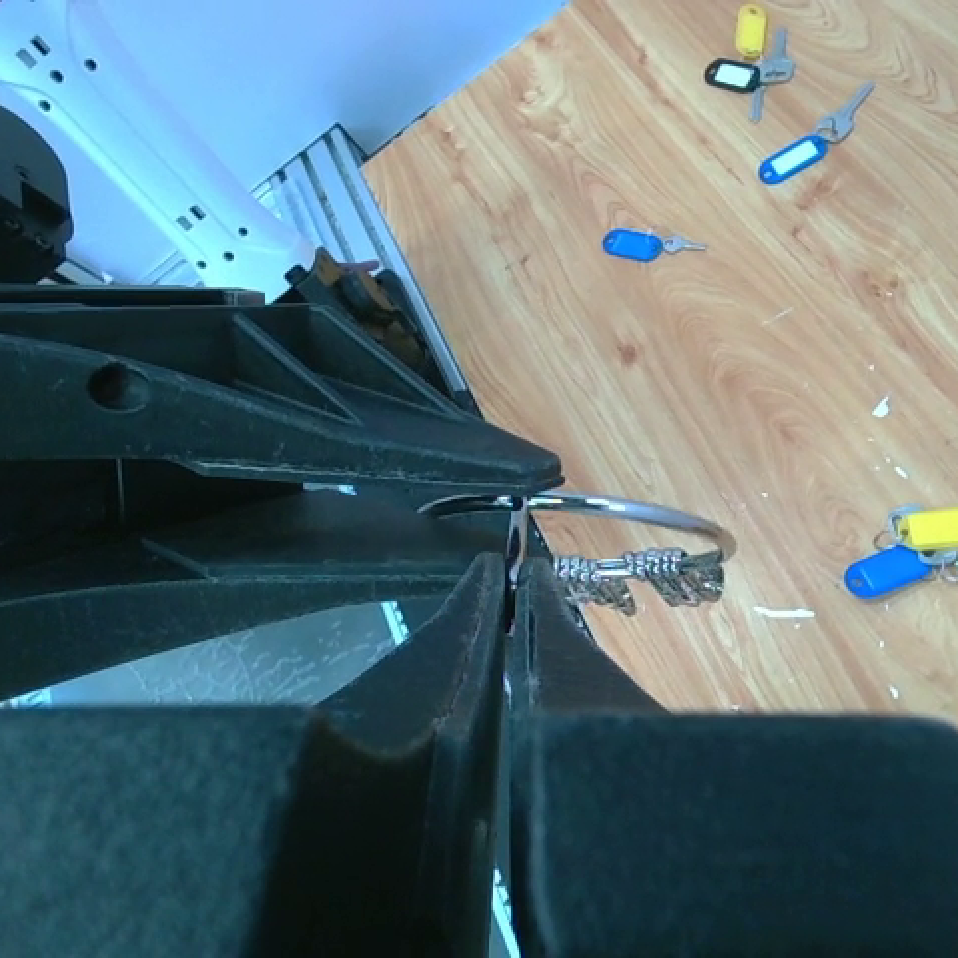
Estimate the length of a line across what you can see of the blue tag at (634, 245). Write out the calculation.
True span ≈ 4.7 cm
Opposite edges: (603, 239), (662, 251)
Apparent span = √((662 − 603)² + (251 − 239)²) = 60 px
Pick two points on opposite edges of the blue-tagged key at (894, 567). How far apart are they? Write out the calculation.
True span ≈ 4.2 cm
Opposite edges: (849, 587), (921, 557)
Apparent span = √((921 − 849)² + (587 − 557)²) = 78 px
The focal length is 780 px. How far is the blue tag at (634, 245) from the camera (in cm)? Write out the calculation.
Depth = focal length × true span / apparent span = 780 × 4.7 / 60 = 61.1 cm
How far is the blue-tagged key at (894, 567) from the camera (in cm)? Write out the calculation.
Depth = focal length × true span / apparent span = 780 × 4.2 / 78 = 42.0 cm
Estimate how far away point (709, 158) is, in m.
0.580
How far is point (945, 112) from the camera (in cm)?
51.4
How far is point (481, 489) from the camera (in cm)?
15.0
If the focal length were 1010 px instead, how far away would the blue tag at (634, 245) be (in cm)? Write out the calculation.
Depth = focal length × true span / apparent span = 1010 × 4.7 / 60 = 79.1 cm
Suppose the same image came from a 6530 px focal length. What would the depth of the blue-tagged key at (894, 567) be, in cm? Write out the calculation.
Depth = focal length × true span / apparent span = 6530 × 4.2 / 78 = 351.6 cm
